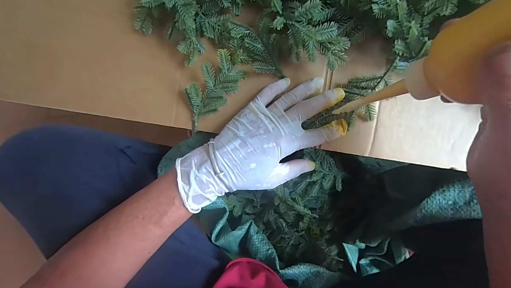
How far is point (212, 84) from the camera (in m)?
0.247
